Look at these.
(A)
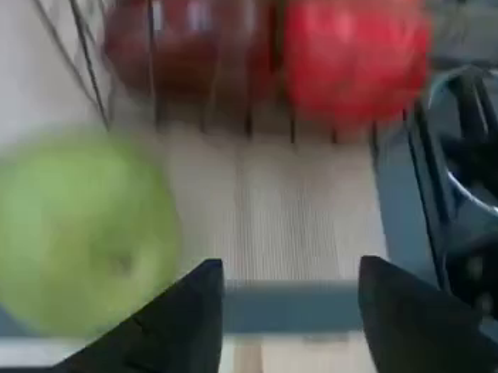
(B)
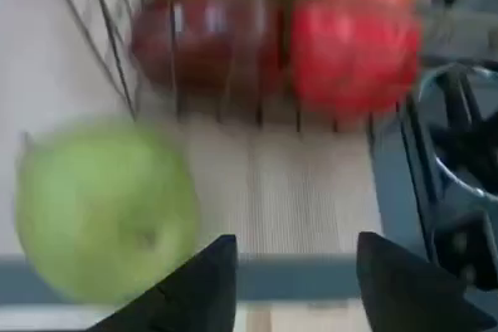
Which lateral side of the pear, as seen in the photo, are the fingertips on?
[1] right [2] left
1

